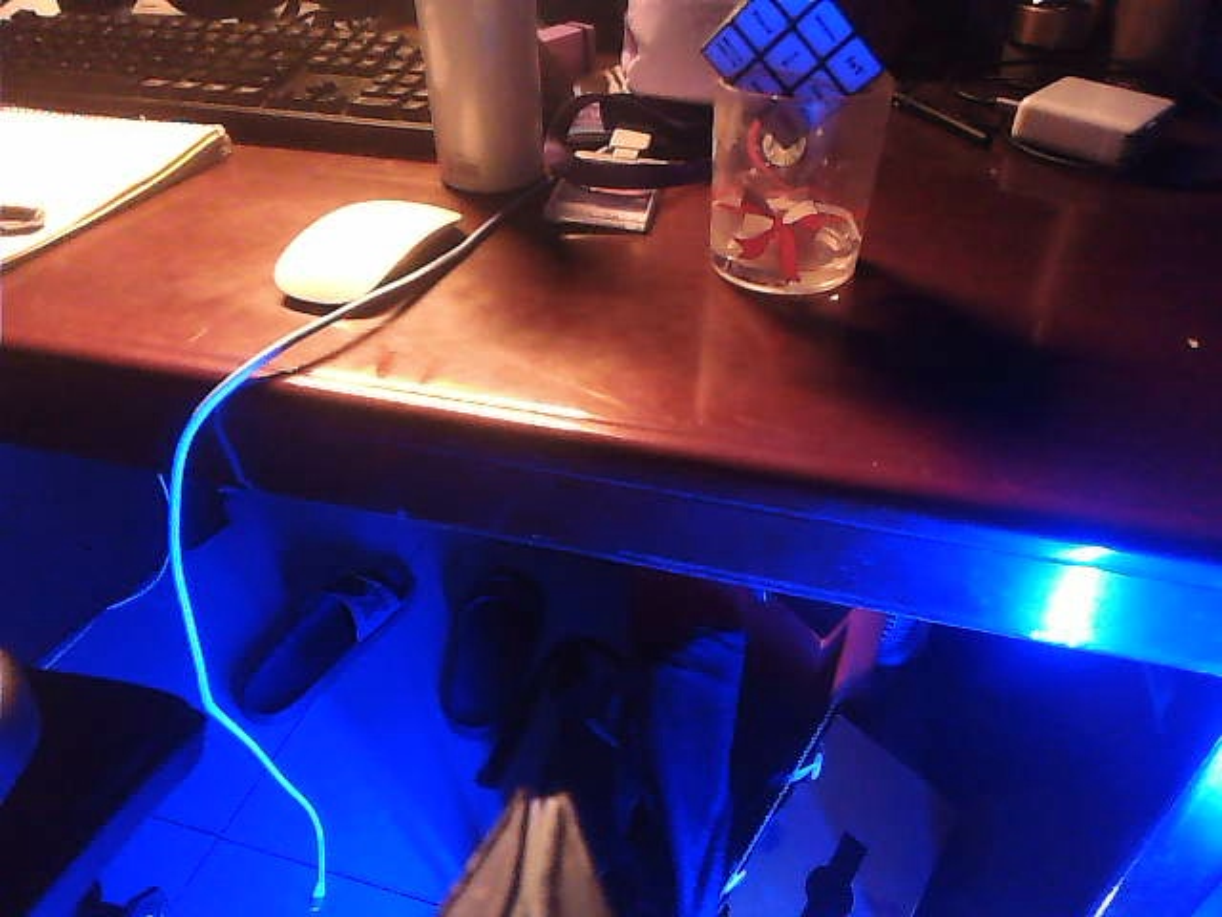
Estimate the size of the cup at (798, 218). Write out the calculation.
True size ≈ 8.7 cm
Endpoints: (796, 295), (803, 100)
Size in the image = √((803 - 796)² + (295 - 100)²) = 195 px
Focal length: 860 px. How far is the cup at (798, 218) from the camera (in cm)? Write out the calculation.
Depth = focal length × true size / size in the image = 860 × 8.7 / 195 = 38.4 cm
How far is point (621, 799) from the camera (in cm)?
71.3
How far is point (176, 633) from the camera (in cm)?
124.8
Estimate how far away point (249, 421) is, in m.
0.370
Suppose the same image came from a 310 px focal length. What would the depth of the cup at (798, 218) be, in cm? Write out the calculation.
Depth = focal length × true size / size in the image = 310 × 8.7 / 195 = 13.8 cm
